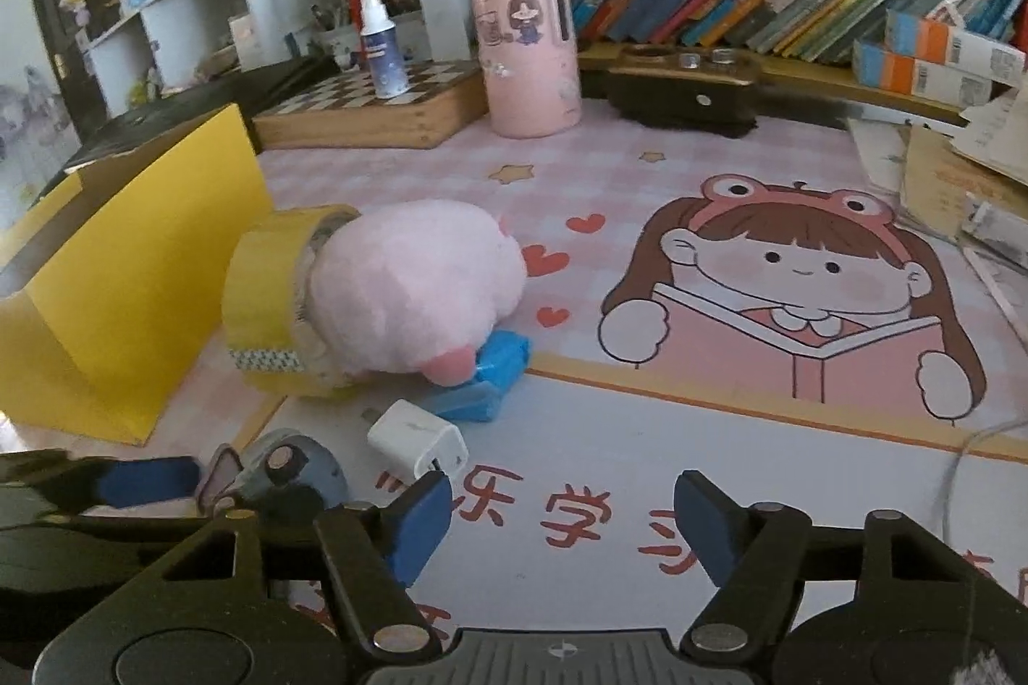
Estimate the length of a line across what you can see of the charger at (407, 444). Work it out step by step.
True size: about 4.1 cm
Edge pixels: (370, 426), (462, 471)
Size in pixels = sqrt((462 - 370)^2 + (471 - 426)^2) = 102 px
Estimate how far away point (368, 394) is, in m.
0.25
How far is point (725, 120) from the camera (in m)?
0.41
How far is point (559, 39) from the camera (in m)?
0.39
